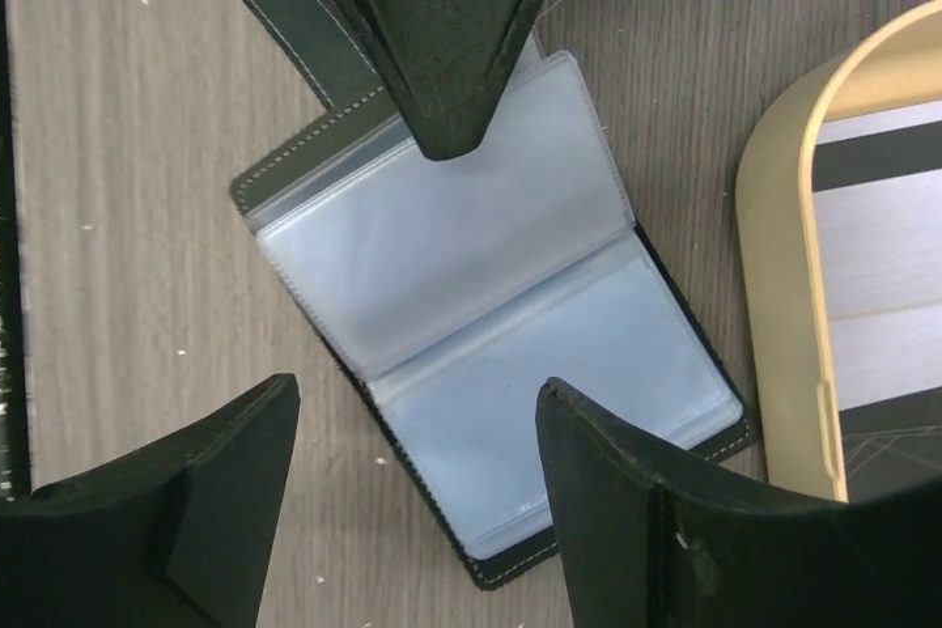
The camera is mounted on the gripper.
Sideways move to line up with the tan tray at pixel column 917, row 64, please. Report lengths in cm. Return JSON. Positive means right.
Answer: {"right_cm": 14.2}
Along the approach axis only, how far from the fingertips to the tan tray at pixel column 917, row 64, in cm? Return JSON.
Answer: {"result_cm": 7.4}
